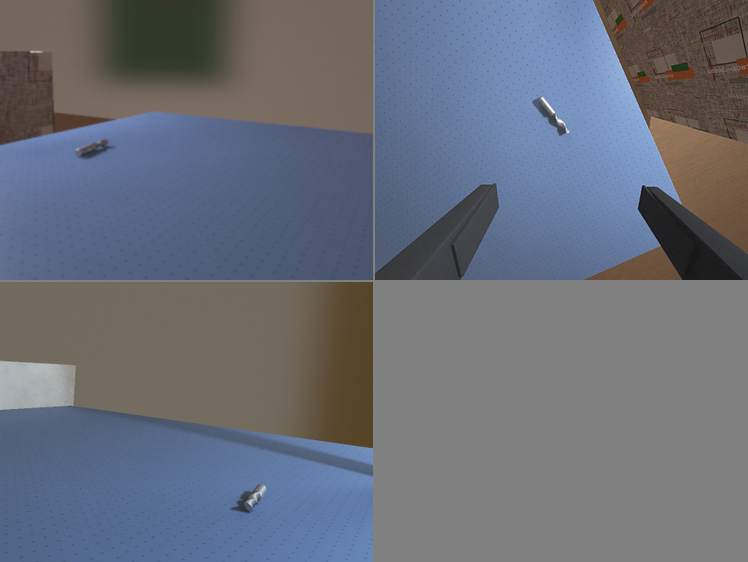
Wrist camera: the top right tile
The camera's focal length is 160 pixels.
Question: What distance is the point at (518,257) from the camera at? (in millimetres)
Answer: 436 mm from the camera.

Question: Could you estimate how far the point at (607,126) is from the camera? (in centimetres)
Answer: Its depth is about 33.8 cm.

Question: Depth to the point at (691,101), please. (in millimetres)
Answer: 723 mm, roughly.

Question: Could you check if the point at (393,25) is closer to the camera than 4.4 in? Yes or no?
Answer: no

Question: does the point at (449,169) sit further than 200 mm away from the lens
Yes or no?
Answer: yes

